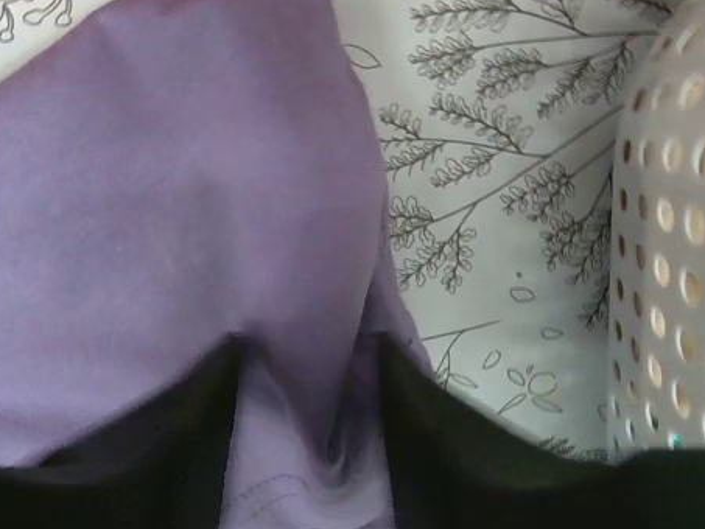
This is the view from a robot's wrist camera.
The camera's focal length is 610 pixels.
In camera coordinates, pixel (601, 441) has a depth of 7.4 in.
Pixel (427, 360) sits 6.8 in from the camera.
Comparing how far pixel (61, 333) and pixel (545, 416) are from the camera, the nearer is pixel (61, 333).
The camera is separated from pixel (425, 269) by 6.5 in.
As far as I can tell, pixel (559, 84) is 6.0 in from the camera.
Relative to the camera, pixel (305, 411) sits at a depth of 6.0 in.
distance from pixel (425, 269) to pixel (305, 411) is roughly 1.9 in
